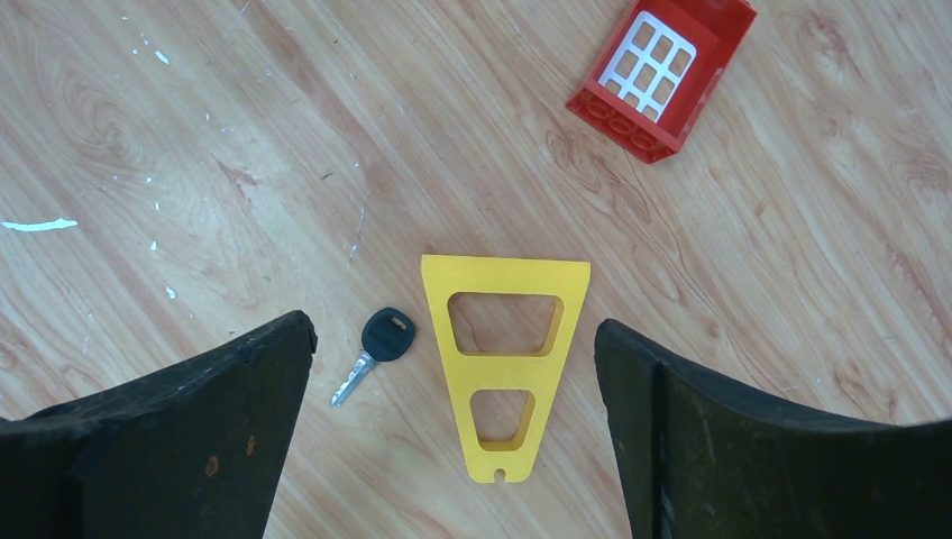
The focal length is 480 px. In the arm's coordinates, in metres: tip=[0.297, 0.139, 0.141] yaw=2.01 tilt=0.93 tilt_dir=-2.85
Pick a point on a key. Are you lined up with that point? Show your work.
Key: at (387, 336)
Spot straight below the gripper: (421, 307)
Error right in the image ≈ -0.019 m
Error up in the image ≈ -0.017 m
Image right, in the arm's axes = (cos(yaw), sin(yaw)) = (cos(2.01), sin(2.01)) = (-0.425, 0.905)
Image up, in the arm's axes = (-sin(yaw), cos(yaw)) = (-0.905, -0.425)
Move = error right · image right + error up · image up = -0.019 · (-0.425, 0.905) + (-0.017) · (-0.905, -0.425) = (0.023, -0.010) m
Target = tip + move = (0.297, 0.139) + (0.023, -0.010) = (0.320, 0.129) m
Length of the move = √(0.023² + (-0.010)²) = 0.025 m
Lined up (within 0.02 m)? 0.025 ≥ 0.02, so no
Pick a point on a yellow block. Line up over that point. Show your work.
Yellow block: at (454, 274)
Spot straight below the gripper: (421, 307)
Error right in the image ≈ 0.017 m
Error up in the image ≈ 0.017 m
Image right, in the arm's axes = (cos(yaw), sin(yaw)) = (cos(2.01), sin(2.01)) = (-0.425, 0.905)
Image up, in the arm's axes = (-sin(yaw), cos(yaw)) = (-0.905, -0.425)
Move = error right · image right + error up · image up = 0.017 · (-0.425, 0.905) + 0.017 · (-0.905, -0.425) = (-0.023, 0.008) m
Target = tip + move = (0.297, 0.139) + (-0.023, 0.008) = (0.274, 0.147) m
Length of the move = √((-0.023)² + 0.008²) = 0.024 m
Lined up before the move (within 0.02 m)? 0.024 ≥ 0.02, so no
